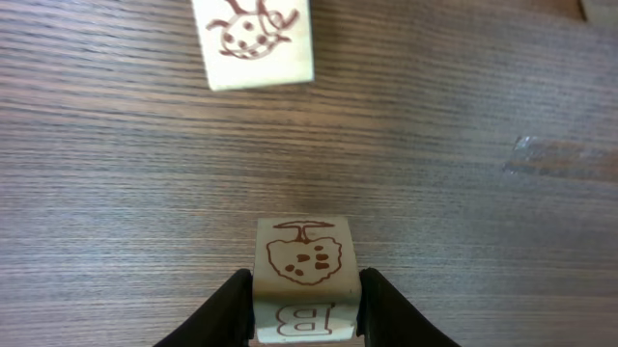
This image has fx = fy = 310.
### What would it take, sideways and vertically, for the arm to point at the brown sketch at pixel (307, 268), in cm? Reply in plain English.
The horizontal and vertical correction to target the brown sketch at pixel (307, 268) is 0.0 cm to the right and 0.8 cm up.

### distance from fingertips to the pale wooden cube at pixel (307, 293), in cm? Reply in plain English.
The pale wooden cube at pixel (307, 293) is located 1.0 cm from the end effector's fingertips.

### Depth of the brown sketch at pixel (307, 268) from the viewer, in cm? Reply in plain English.
The camera is separated from the brown sketch at pixel (307, 268) by 9.0 cm.

